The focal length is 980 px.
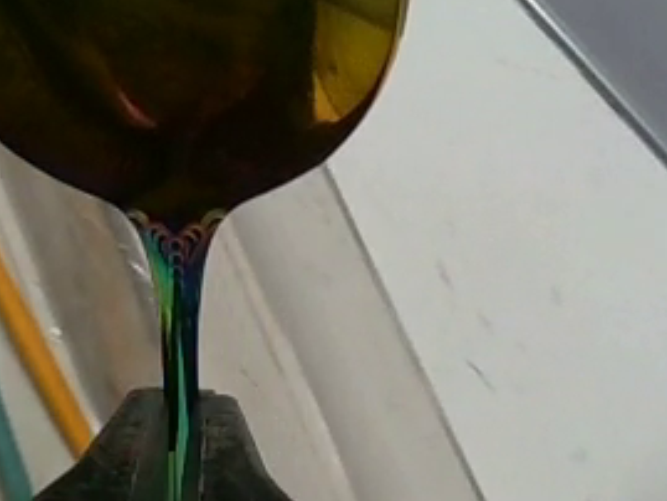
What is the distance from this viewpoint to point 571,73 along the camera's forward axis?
0.511m

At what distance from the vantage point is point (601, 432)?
41.8 cm

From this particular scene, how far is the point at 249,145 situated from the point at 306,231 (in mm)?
220

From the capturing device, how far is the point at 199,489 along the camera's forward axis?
0.099 metres

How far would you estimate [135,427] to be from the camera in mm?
122

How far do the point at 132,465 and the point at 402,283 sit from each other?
0.958 ft

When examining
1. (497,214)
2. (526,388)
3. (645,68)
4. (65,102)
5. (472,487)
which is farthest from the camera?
(645,68)

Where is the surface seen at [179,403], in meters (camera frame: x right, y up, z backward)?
(-0.021, -0.020, -0.128)

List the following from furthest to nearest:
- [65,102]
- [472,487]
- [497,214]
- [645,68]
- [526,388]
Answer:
[645,68], [497,214], [526,388], [472,487], [65,102]

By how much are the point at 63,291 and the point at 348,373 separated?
0.330 ft

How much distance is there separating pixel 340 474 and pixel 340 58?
0.835ft

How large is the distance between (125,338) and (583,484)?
200mm

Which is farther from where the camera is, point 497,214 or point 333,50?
point 497,214

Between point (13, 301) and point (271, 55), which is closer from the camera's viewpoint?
point (271, 55)

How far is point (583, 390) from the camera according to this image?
1.388 feet

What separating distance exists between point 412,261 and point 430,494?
0.115 meters

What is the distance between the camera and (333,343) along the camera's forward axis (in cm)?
33.9

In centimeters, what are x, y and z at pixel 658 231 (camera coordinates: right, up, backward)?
(15.6, 0.8, -49.4)

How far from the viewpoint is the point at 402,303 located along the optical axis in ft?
1.282

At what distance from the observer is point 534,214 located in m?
0.452

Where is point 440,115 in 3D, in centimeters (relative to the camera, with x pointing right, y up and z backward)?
(4.6, 6.0, -44.8)

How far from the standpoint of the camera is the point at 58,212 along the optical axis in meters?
0.321

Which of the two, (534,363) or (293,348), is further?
(534,363)
